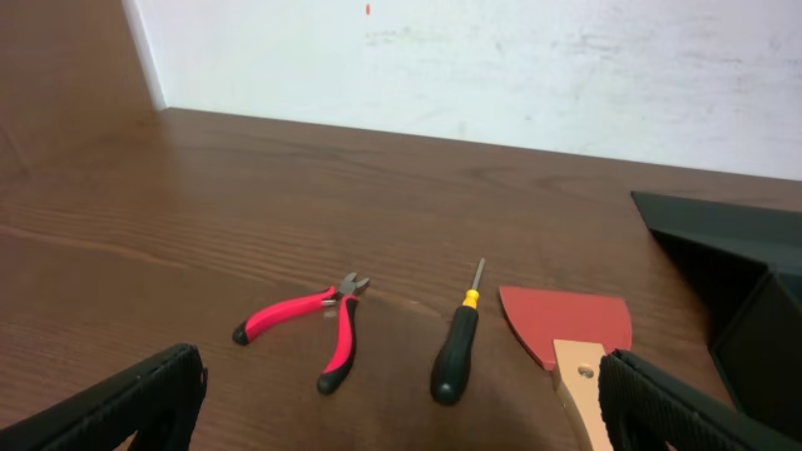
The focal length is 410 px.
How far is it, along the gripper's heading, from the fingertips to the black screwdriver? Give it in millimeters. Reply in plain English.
140 millimetres ahead.

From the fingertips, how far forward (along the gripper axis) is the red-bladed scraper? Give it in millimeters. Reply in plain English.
Around 161 millimetres forward.

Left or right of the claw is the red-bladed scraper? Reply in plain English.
Right, that's it.

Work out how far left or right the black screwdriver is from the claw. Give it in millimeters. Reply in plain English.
Roughly 36 millimetres right.

